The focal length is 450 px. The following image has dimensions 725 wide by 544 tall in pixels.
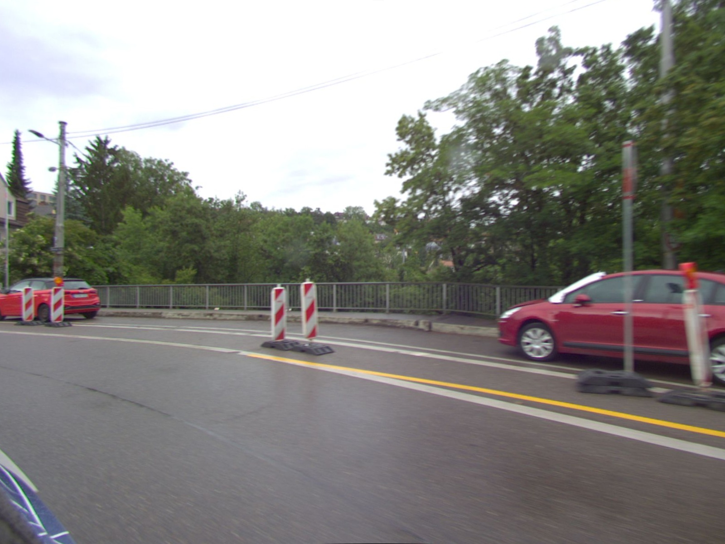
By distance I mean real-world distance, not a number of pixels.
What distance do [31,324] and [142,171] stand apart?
198 ft

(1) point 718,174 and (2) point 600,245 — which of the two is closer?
(1) point 718,174

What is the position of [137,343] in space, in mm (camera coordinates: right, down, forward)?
(-4933, 1525, 10174)

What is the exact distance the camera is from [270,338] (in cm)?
1033

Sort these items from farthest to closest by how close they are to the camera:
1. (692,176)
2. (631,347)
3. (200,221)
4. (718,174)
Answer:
(200,221) > (692,176) > (718,174) > (631,347)

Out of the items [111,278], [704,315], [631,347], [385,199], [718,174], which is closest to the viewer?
[704,315]

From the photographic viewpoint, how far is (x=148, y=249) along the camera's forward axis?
38.5 meters

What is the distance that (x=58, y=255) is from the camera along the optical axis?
78.6 ft

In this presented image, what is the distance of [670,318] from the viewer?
5.92 meters

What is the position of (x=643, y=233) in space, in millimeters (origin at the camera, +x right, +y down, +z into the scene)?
(7220, -953, 11303)

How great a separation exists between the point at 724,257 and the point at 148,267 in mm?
37929

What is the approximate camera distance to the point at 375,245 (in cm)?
4369

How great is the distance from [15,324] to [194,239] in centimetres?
2433

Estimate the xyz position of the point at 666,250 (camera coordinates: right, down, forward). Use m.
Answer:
(7.55, -0.51, 10.92)

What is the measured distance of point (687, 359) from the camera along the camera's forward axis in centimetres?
583

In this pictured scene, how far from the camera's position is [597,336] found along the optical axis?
6608 mm

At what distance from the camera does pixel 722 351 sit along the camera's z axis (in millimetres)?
5545

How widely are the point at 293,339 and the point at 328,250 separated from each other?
33766 millimetres

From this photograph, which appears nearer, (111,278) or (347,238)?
(111,278)

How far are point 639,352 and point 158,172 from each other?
223ft

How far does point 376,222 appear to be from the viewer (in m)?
14.2

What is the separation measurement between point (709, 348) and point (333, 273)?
36.1 metres

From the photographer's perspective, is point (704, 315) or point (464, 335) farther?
point (464, 335)
